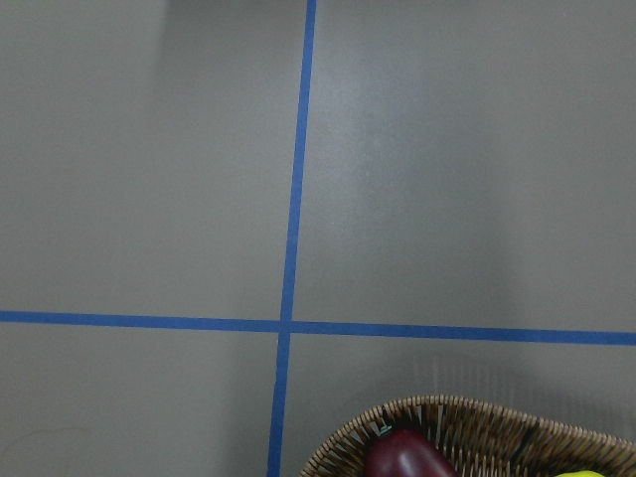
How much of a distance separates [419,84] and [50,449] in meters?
0.462

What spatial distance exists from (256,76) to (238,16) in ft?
0.273

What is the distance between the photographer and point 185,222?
0.428m

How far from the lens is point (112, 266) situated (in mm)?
421

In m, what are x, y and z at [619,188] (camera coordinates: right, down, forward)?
(0.262, -0.042, 0.397)

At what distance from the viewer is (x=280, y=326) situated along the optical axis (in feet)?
1.275

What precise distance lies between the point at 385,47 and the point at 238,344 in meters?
0.325

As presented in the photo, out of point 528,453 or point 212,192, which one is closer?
point 528,453

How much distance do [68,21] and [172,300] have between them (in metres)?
0.363

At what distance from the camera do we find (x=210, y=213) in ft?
1.406

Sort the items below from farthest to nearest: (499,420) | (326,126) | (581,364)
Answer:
(326,126) → (581,364) → (499,420)

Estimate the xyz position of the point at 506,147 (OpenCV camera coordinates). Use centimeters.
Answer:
(17.2, -8.2, 42.0)

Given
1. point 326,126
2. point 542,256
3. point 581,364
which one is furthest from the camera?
point 326,126

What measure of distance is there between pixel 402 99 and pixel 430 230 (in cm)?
13.6

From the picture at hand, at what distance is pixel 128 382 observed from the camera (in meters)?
0.387

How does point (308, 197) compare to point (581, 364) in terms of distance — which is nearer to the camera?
point (581, 364)

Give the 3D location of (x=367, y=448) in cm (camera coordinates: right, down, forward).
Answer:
(3.5, 15.2, 33.0)

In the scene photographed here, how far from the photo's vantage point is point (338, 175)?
16.84 inches

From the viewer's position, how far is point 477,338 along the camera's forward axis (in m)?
0.370

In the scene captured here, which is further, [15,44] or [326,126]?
[15,44]

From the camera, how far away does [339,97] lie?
45.5 cm

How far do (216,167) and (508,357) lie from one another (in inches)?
12.13

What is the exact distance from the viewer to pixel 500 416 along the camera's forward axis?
1.025 feet
